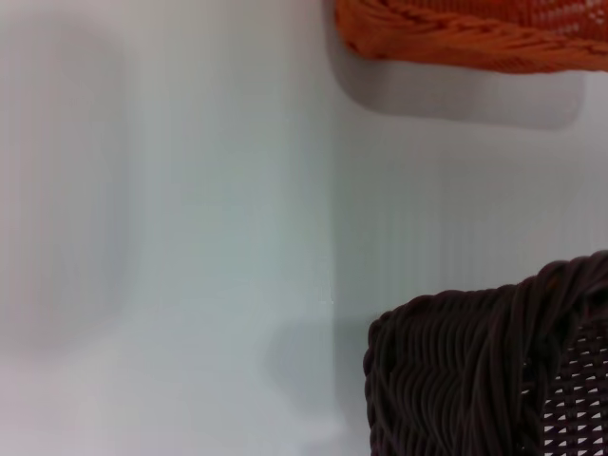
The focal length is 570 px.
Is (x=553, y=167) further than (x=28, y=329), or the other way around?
(x=553, y=167)

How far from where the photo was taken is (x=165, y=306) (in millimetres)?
317

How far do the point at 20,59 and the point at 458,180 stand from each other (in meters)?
0.27

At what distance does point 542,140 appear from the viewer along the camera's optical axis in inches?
16.29

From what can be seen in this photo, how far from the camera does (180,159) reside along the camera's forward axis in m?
0.33

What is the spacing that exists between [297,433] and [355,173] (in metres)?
0.16

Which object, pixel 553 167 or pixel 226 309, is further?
pixel 553 167

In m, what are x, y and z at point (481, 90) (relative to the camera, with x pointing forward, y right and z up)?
(0.398, 0.117, 0.095)

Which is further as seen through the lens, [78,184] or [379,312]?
[379,312]

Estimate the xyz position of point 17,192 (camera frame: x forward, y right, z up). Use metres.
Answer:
(0.297, -0.150, 0.019)

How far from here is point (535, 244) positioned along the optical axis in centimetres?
40.5

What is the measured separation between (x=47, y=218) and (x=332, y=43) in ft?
0.65

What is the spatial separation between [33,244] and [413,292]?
0.730ft

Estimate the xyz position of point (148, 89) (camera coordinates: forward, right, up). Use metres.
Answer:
(0.323, -0.090, 0.078)

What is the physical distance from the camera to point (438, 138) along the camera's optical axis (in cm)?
38.4

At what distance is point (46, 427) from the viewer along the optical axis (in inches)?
11.52

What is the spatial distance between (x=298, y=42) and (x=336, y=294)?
15.7 centimetres

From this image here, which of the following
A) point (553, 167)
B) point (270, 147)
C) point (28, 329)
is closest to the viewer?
point (28, 329)

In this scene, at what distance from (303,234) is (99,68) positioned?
14.6cm

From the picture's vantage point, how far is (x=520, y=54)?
307 millimetres

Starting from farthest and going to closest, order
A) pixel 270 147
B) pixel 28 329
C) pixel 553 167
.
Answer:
1. pixel 553 167
2. pixel 270 147
3. pixel 28 329

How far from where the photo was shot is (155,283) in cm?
31.6

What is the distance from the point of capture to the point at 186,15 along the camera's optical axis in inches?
13.11
